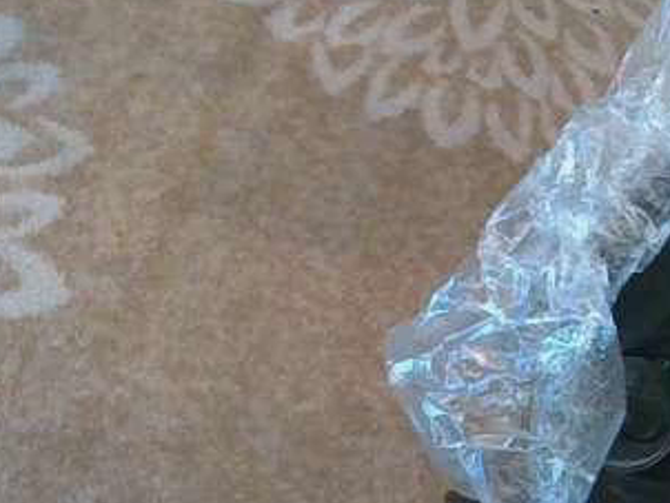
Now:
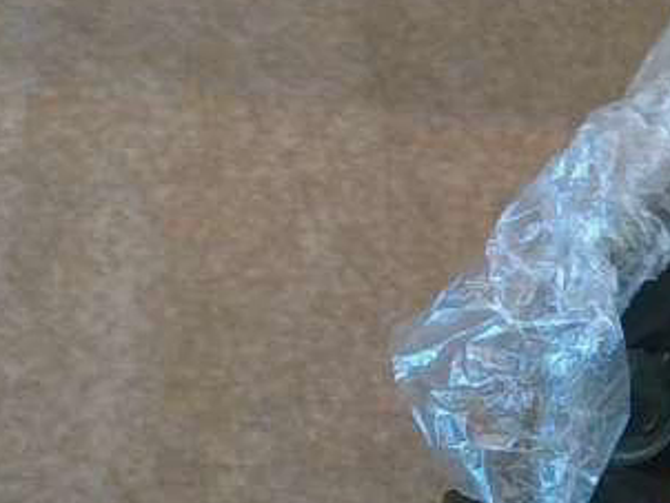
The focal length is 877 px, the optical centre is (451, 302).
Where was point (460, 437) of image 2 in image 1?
moved
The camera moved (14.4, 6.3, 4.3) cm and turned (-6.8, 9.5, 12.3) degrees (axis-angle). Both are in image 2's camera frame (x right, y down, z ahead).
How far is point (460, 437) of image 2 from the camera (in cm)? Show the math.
In image 1: it moved, so can't triangulate
Depth ≈ 17.8 cm
